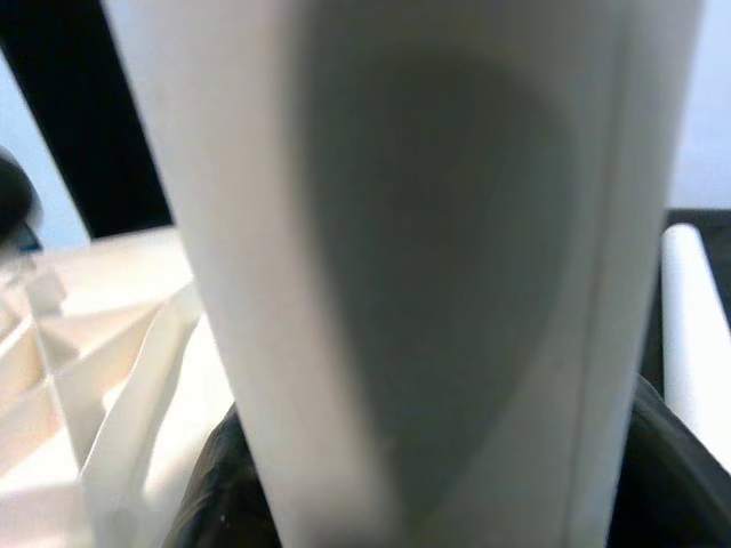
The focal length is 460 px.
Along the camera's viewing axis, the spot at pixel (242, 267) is fifty millimetres out.
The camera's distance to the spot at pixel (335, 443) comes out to fifty-three millimetres.
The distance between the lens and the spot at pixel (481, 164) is forty-two millimetres.
